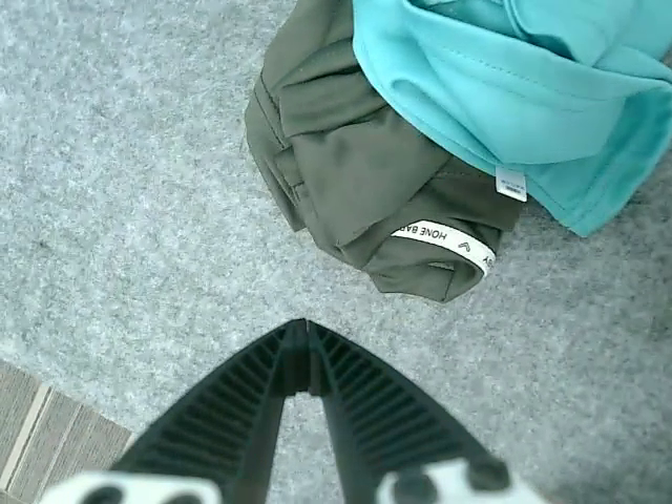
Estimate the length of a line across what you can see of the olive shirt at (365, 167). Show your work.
Physical size ≈ 14.5 cm
Endpoints: (267, 49), (467, 290)
Apparent size = √((467 − 267)² + (290 − 49)²) = 313 px
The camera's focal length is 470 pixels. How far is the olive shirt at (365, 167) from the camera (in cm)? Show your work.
Depth = focal length × physical size ÷ apparent size = 470 × 14.5 ÷ 313 = 21.8 cm
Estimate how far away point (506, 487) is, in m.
0.072
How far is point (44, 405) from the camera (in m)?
1.030
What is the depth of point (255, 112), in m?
0.220
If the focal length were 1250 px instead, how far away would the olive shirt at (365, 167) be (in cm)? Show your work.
Depth = focal length × physical size ÷ apparent size = 1250 × 14.5 ÷ 313 = 57.9 cm
